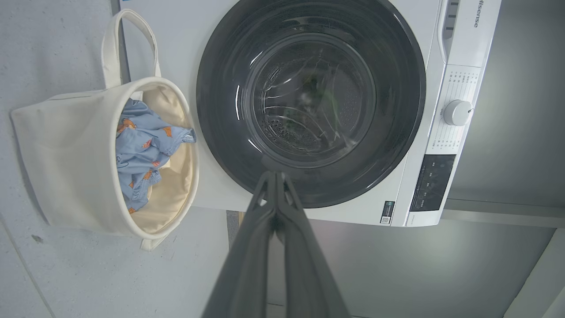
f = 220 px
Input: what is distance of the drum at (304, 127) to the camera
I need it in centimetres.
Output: Roughly 53.2 centimetres from the viewpoint.
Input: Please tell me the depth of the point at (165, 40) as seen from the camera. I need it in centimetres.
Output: Somewhere near 47.7 centimetres.
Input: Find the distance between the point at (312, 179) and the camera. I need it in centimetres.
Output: The point at (312, 179) sits about 52.3 centimetres away.
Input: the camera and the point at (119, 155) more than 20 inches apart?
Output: no
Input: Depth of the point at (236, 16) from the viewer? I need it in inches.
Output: The camera is 16.4 inches from the point at (236, 16).
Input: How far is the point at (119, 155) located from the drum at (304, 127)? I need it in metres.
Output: They're about 0.375 metres apart.
